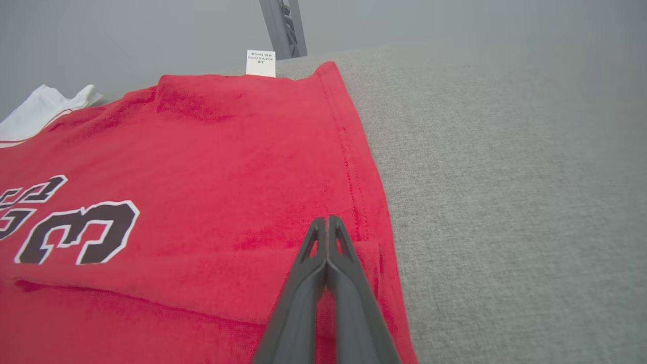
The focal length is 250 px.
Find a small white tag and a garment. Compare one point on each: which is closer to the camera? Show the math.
Small white tag: at (261, 58), depth ≈ 22.1 cm
Garment: at (185, 176), depth ≈ 15.7 cm
Depths: 15.7 < 22.1
Closer: garment
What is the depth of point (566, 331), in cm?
9.1
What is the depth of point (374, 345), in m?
0.053
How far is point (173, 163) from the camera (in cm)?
16.7
